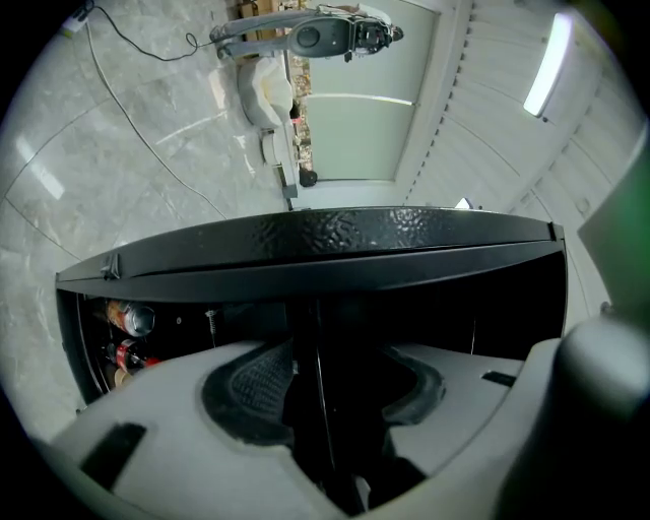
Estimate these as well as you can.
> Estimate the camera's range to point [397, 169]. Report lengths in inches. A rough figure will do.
117 in or so.
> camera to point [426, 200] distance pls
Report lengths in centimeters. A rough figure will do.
268 cm.
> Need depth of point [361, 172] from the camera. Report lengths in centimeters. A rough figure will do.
Point [361, 172] sits about 312 cm away.
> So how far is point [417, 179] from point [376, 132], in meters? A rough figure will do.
1.33 m
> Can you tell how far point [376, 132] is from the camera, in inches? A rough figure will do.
It's roughly 91 in from the lens.
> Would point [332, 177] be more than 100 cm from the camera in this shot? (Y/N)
Y.
